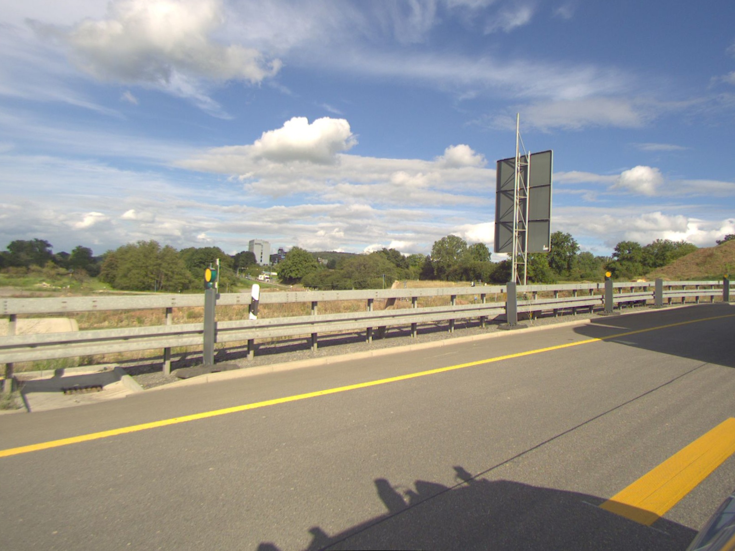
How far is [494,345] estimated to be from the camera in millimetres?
9305

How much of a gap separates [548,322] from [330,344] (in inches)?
277

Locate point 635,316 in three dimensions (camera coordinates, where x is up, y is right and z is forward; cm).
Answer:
(-135, 922, 1551)

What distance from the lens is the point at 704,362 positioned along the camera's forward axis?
7.56 metres

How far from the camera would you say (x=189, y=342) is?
669 centimetres

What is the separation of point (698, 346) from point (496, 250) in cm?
682

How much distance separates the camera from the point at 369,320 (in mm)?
8926

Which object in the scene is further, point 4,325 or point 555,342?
point 555,342

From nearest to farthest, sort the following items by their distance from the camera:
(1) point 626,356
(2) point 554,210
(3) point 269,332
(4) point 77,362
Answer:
(3) point 269,332 → (1) point 626,356 → (4) point 77,362 → (2) point 554,210

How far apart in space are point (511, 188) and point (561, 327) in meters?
4.74

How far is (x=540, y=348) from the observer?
9011 mm

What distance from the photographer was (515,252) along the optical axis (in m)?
13.9

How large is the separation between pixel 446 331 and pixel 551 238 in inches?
202

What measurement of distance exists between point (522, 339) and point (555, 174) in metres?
5.94

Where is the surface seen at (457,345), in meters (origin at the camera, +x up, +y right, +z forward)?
(-1.39, 1.85, 9.34)

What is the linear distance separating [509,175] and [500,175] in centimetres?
35

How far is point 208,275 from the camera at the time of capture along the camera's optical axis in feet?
22.1

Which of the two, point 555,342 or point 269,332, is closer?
point 269,332

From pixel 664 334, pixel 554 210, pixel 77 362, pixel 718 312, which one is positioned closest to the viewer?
pixel 77 362

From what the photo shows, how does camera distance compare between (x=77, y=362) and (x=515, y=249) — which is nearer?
(x=77, y=362)

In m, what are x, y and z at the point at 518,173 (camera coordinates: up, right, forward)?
(3.05, 4.71, 14.00)

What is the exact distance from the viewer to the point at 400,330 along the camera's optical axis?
1094 centimetres

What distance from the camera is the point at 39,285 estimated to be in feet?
247
